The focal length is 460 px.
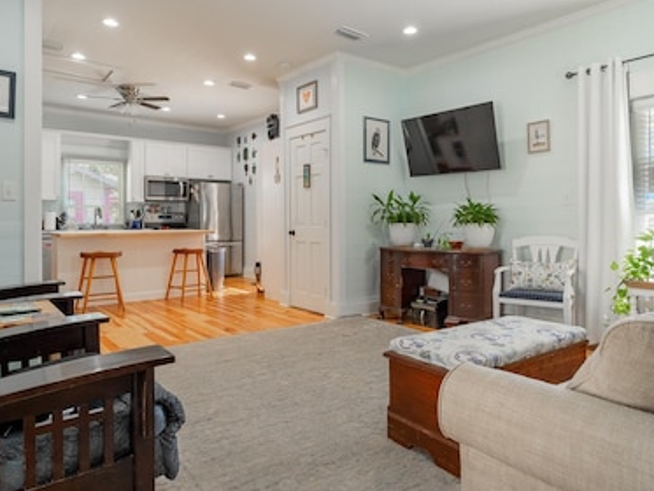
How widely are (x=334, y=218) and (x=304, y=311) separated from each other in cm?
114

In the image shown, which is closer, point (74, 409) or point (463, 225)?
point (74, 409)

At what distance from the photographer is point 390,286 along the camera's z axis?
4704 millimetres

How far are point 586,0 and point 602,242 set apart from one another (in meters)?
1.92

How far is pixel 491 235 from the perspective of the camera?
430 cm

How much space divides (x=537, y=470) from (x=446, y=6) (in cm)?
365

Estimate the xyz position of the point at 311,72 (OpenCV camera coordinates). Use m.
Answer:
(-0.17, -1.93, 4.98)

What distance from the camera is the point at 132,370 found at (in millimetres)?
1238

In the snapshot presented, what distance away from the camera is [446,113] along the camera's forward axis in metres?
4.54

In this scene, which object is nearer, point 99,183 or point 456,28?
point 456,28

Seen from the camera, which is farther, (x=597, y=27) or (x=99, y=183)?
(x=99, y=183)

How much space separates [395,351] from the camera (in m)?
2.10

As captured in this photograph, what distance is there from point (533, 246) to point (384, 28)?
7.80ft

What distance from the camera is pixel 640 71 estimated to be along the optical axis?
3.42 m

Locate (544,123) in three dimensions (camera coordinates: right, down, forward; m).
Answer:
(1.94, -1.10, 4.01)

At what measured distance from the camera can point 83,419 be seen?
1.21 m

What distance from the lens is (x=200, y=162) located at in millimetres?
8022

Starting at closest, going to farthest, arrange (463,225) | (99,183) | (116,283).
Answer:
(463,225) → (116,283) → (99,183)

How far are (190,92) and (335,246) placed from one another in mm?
3022

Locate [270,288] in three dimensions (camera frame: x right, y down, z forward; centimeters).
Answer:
(-75, 56, 616)

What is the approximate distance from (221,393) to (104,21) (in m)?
3.32

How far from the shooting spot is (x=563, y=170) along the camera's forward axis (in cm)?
390

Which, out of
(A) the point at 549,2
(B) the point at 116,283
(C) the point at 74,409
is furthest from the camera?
(B) the point at 116,283
